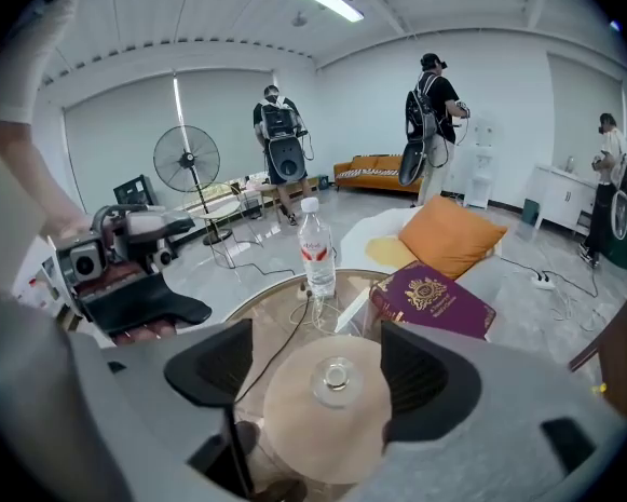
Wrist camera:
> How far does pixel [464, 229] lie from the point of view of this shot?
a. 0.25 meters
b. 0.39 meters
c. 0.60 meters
c
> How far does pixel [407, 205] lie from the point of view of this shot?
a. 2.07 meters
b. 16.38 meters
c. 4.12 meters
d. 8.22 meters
a
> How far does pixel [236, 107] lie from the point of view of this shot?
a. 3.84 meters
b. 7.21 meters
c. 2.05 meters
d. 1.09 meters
c
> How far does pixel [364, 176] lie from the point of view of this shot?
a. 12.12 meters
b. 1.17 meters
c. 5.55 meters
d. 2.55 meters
d
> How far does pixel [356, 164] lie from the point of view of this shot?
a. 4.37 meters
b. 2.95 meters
b
